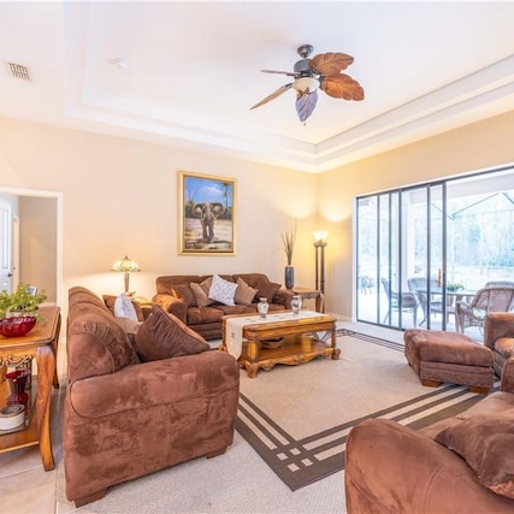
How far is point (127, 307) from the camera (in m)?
2.748
